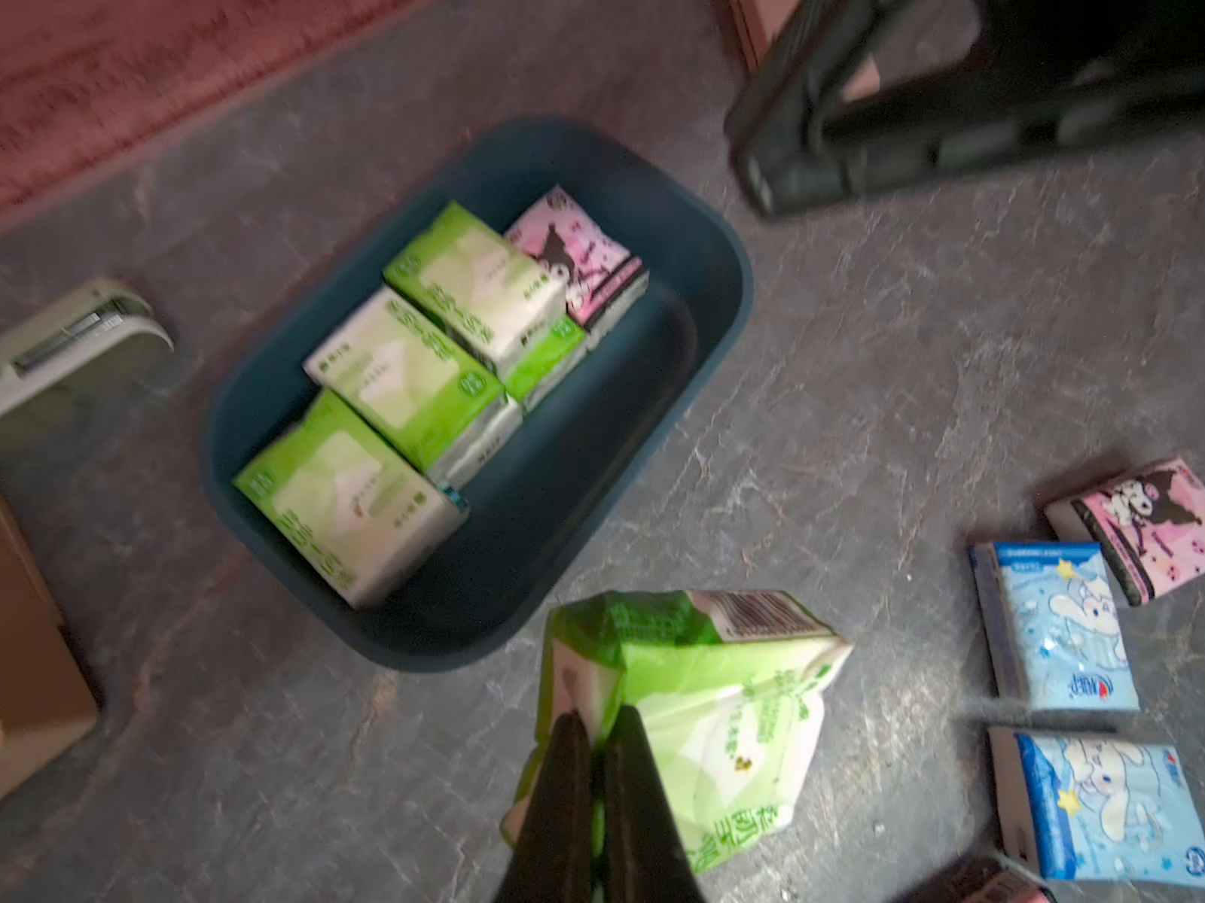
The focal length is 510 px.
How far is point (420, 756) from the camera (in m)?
0.24
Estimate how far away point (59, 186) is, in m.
0.33
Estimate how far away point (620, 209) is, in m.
0.29
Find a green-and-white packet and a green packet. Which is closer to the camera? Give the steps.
Green-and-white packet: pixel (459, 271), depth: about 24.3 cm
Green packet: pixel (363, 515), depth: about 20.7 cm
Comparison: 20.7 < 24.3
Closer to the camera: green packet
